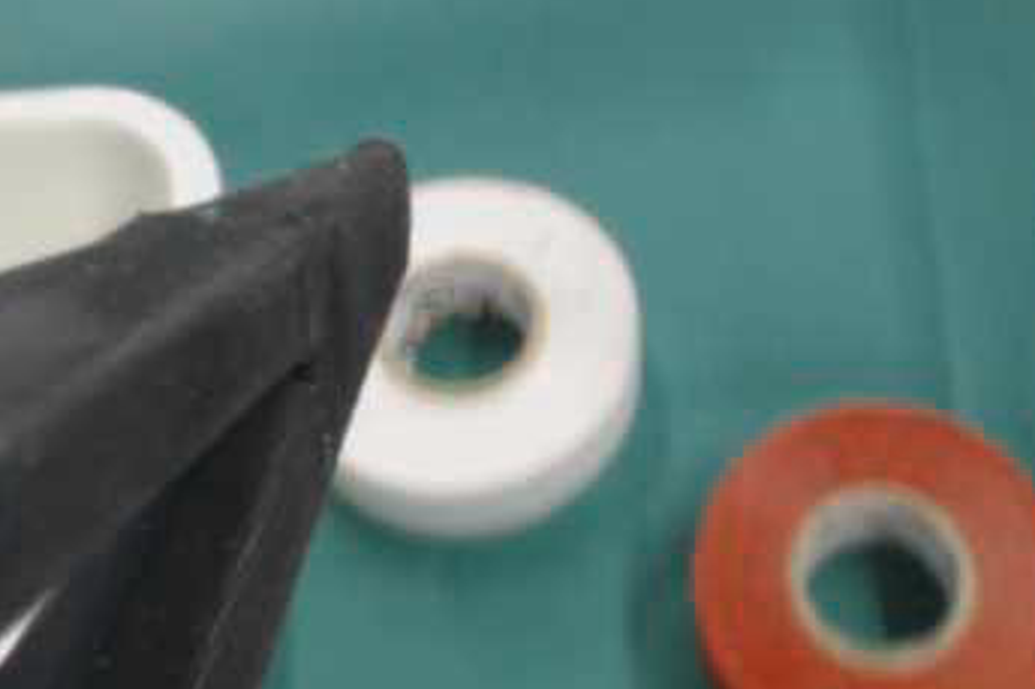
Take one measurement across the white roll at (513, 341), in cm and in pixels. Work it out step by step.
Physical size ≈ 7.9 cm
Endpoints: (461, 533), (553, 196)
Size in the image = sqrt((553 - 461)^2 + (533 - 196)^2) = 349 px
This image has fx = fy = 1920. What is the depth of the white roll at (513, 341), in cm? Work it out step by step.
Distance = focal length * physical size / size in the image = 1920 * 7.9 / 349 = 43.5 cm
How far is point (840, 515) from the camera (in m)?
0.389
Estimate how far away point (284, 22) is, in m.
0.493
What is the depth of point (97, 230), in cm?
43.3
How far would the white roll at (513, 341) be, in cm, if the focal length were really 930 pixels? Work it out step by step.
Distance = focal length * physical size / size in the image = 930 * 7.9 / 349 = 21.1 cm
